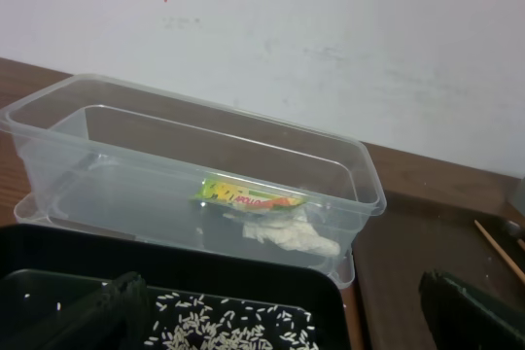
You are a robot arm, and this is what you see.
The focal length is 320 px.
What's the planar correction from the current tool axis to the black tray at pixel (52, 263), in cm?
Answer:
left: 18.0 cm and down: 9.7 cm
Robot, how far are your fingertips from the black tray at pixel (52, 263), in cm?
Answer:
roughly 23.6 cm
